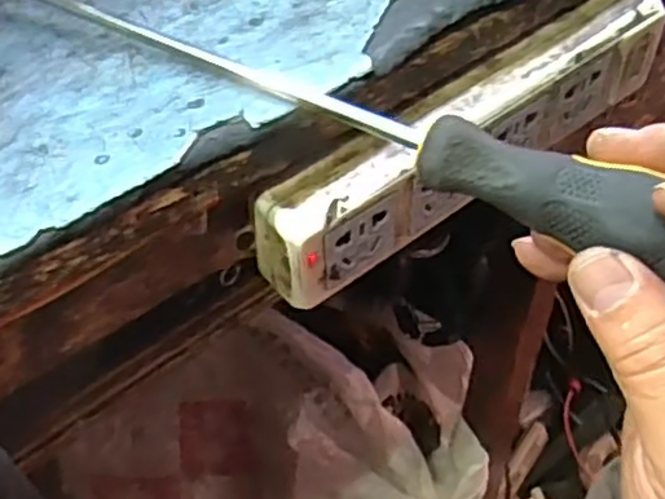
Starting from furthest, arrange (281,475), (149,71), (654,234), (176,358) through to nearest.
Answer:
(281,475)
(176,358)
(149,71)
(654,234)

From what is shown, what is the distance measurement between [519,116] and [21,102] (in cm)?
19.1

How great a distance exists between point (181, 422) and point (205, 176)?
520 millimetres

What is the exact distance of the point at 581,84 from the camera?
1.152ft

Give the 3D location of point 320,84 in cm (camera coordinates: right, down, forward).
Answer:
(-0.4, -5.7, 28.0)

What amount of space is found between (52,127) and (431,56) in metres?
0.140

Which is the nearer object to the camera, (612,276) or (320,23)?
(612,276)

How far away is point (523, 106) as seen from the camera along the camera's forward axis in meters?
0.328

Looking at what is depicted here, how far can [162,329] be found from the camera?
0.419 m

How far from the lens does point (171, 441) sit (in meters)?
0.739

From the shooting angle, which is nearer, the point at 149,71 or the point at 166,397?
the point at 149,71

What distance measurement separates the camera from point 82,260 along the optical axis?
9.97 inches

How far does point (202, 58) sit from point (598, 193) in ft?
0.491

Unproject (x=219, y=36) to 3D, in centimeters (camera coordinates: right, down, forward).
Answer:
(-4.3, -8.0, 30.5)

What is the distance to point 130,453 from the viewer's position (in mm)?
730

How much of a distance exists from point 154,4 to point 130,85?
0.188ft

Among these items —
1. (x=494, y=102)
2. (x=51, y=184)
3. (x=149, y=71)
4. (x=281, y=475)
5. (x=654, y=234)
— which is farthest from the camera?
(x=281, y=475)

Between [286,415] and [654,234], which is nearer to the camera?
[654,234]

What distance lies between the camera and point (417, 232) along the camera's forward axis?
334mm

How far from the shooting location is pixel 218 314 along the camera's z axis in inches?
17.39

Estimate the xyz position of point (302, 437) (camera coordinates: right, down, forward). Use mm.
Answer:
(-27, 165, 731)

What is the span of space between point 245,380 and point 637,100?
425mm

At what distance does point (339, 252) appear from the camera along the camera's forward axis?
306 millimetres
